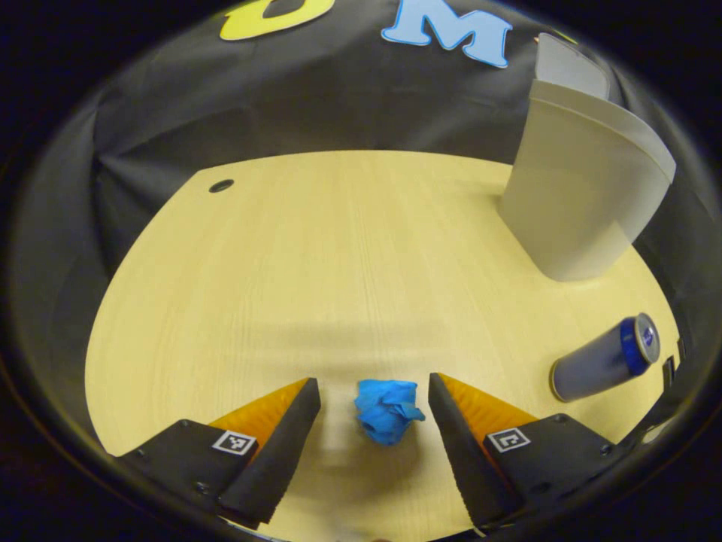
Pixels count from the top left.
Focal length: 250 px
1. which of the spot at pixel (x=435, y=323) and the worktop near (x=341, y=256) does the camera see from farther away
worktop near (x=341, y=256)
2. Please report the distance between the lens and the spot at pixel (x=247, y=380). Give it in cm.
16.8
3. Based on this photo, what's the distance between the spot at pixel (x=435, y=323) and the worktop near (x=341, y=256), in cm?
12.7
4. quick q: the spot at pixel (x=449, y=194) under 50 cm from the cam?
Yes
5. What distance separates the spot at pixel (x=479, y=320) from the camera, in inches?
8.2
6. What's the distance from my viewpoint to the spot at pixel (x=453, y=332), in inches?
7.9
